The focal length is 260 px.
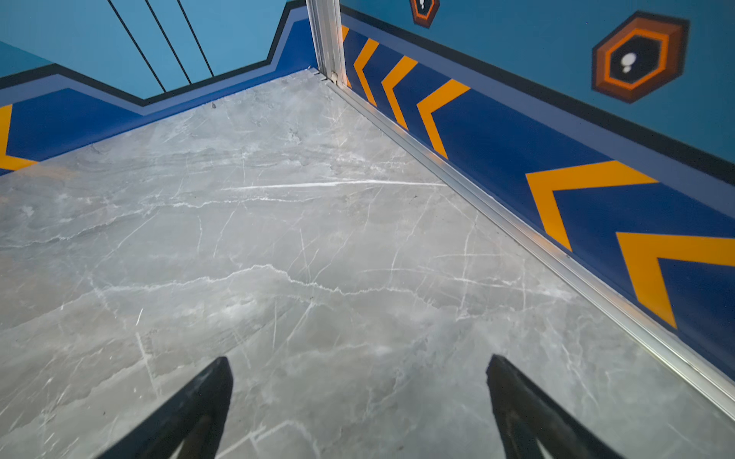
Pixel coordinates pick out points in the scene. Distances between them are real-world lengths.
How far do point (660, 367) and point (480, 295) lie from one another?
0.102 metres

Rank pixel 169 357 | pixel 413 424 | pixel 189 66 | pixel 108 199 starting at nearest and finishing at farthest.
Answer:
1. pixel 413 424
2. pixel 169 357
3. pixel 108 199
4. pixel 189 66

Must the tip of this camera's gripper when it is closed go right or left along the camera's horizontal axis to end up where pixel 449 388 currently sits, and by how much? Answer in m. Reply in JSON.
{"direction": "right", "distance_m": 0.055}

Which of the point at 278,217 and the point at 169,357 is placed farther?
the point at 278,217

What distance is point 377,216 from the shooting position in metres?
0.236

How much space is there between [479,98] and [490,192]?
98 mm

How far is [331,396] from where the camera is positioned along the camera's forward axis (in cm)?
15.6

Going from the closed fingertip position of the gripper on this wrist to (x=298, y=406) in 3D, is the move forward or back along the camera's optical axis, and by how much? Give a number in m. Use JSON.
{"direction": "forward", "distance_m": 0.059}

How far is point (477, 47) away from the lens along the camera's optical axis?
241mm

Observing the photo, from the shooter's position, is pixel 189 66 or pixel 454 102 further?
pixel 189 66

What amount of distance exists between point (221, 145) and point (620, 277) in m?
0.427

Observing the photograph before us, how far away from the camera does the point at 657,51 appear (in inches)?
5.90

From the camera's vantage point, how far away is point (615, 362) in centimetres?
15.6

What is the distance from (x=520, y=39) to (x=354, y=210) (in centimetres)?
18.9

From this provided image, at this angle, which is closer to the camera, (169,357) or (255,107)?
(169,357)

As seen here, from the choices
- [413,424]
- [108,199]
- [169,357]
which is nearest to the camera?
[413,424]

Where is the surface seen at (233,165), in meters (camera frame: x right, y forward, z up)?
(-0.144, 0.296, 0.061)

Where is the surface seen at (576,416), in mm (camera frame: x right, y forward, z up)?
(119, 141, -100)

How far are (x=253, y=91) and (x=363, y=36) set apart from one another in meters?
0.185

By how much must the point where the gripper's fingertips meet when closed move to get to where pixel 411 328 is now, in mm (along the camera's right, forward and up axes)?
(37, 81, -17)

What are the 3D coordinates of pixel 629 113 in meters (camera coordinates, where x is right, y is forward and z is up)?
(0.179, 0.170, 0.068)

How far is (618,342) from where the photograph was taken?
6.37 inches

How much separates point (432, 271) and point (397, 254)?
0.030 meters

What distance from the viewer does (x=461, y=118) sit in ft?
0.953

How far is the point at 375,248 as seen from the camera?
216 millimetres

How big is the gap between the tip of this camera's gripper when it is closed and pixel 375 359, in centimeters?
7.9

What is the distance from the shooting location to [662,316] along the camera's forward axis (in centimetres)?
20.1
